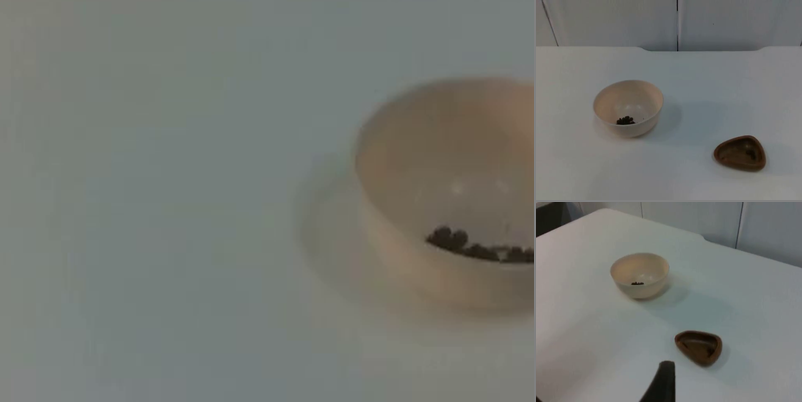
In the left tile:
Query: Which sits closer to the camera, the point at (132,6) or the bowl at (502,192), in this frame?
A. the point at (132,6) B. the bowl at (502,192)
Result: B. the bowl at (502,192)
Query: What's the camera depth reading for the point at (486,344)?
A. 19.4 in B. 10.8 in
Result: A. 19.4 in
Query: I'm wondering how far the bowl at (502,192) is from the point at (400,24).
A. 5.0 in B. 7.7 in
Result: B. 7.7 in
Query: I'd like the distance from the camera to the point at (166,275).
A. 64.9 in B. 20.6 in C. 44.3 in D. 30.2 in
Result: B. 20.6 in
Query: How far is the point at (132,6) from the point at (268,277)?
A. 5.3 in B. 16.7 in C. 11.4 in D. 7.7 in
Result: C. 11.4 in
Query: The point at (400,24) and the point at (268,277): which of them is farther from the lens?
A. the point at (400,24) B. the point at (268,277)
Result: A. the point at (400,24)
